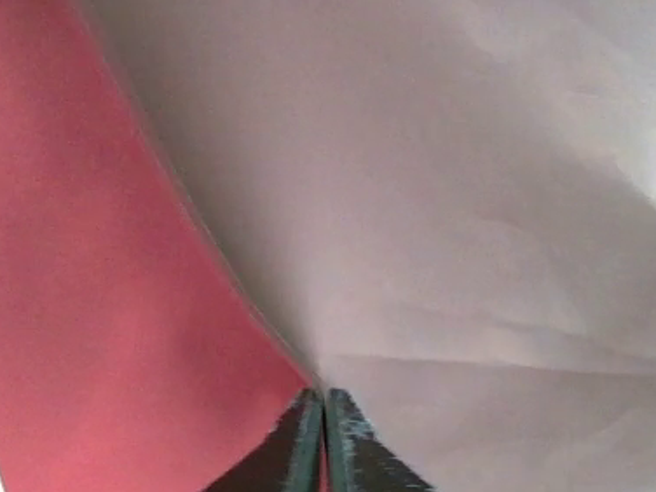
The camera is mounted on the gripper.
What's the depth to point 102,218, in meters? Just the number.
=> 0.196
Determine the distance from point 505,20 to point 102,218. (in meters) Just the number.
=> 0.128
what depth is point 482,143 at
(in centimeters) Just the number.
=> 21.4
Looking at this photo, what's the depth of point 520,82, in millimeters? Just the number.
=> 210
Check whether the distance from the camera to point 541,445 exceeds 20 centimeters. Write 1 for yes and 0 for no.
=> 1
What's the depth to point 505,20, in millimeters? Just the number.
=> 204
